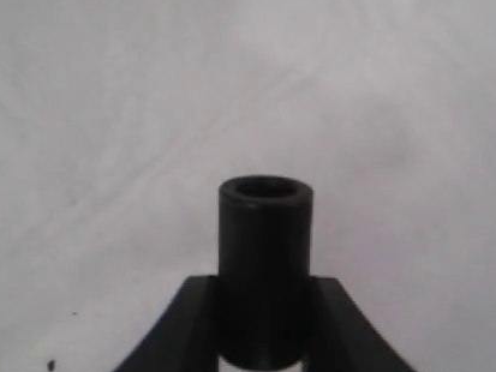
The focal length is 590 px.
(1) Find the depth of the black sleeve. In millimeters, please. Just the number.
Solution: 108
(2) Edge to edge, how wide is the black sleeve in millimeters? Just the number.
Solution: 17
(3) What's the physical length of the black sleeve in millimeters? Just the number.
Solution: 39
